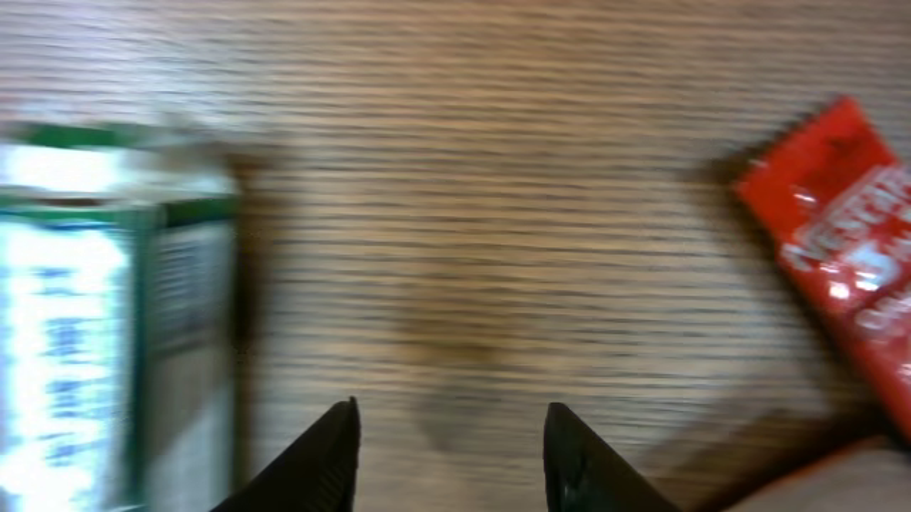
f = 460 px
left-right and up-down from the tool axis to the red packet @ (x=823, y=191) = right: 7 cm, up: 5 cm
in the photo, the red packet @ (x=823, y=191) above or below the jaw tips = above
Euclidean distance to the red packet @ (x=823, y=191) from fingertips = 9 cm
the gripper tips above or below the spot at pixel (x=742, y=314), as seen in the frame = below
